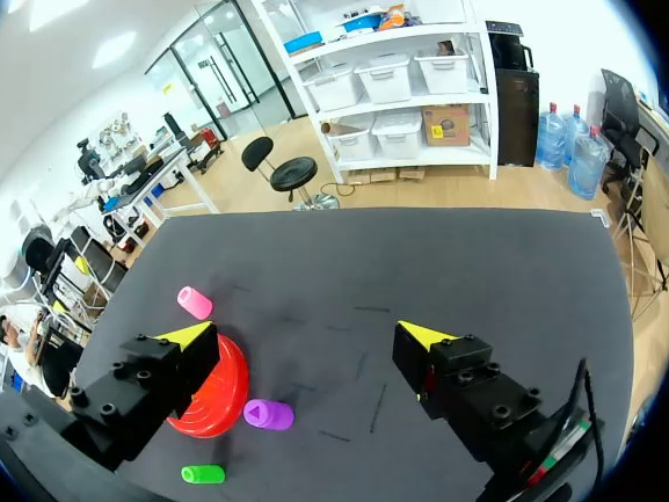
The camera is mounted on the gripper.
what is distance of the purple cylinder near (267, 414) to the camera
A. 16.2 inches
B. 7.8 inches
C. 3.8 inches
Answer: B
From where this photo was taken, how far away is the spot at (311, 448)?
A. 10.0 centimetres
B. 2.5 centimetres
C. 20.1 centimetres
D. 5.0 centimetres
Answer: C
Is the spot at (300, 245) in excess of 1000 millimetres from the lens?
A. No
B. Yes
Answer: A
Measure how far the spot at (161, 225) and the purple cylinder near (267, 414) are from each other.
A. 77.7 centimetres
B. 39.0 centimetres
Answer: A
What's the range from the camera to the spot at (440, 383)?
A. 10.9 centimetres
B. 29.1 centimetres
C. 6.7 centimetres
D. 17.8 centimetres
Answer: C
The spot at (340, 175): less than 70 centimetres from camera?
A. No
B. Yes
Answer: A
